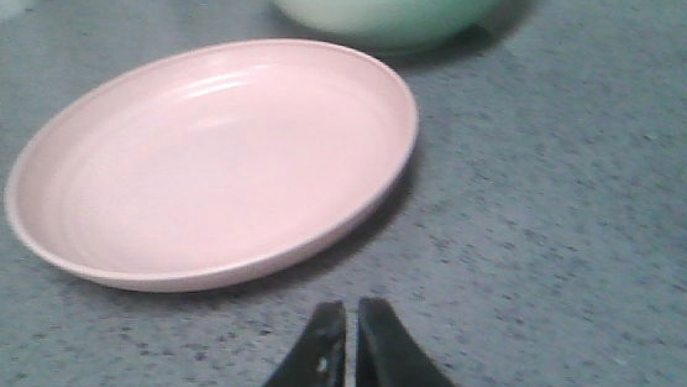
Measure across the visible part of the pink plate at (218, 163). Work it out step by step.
Physical size ≈ 18.9 cm
Opposite edges: (10, 221), (415, 114)
Size in pixels = √((415 − 10)² + (221 − 114)²) = 419 px
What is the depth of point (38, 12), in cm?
56.5
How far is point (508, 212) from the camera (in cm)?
26.9
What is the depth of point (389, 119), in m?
0.324
